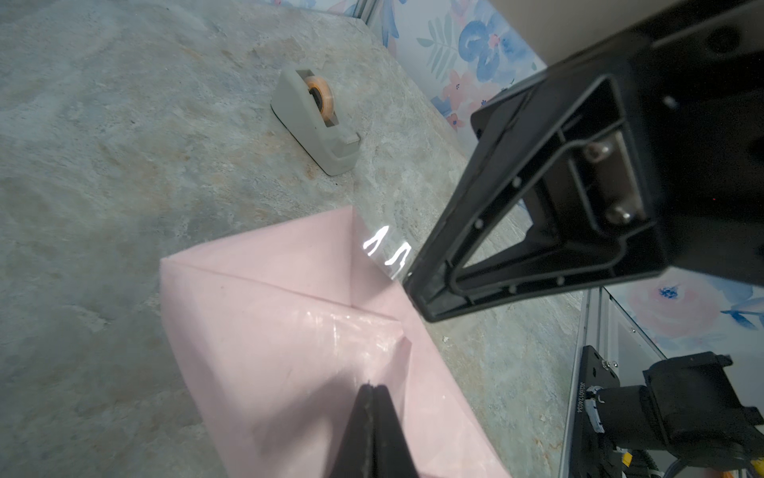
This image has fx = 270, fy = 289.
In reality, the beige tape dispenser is 2 inches wide.
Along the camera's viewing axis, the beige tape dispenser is 12 inches out.
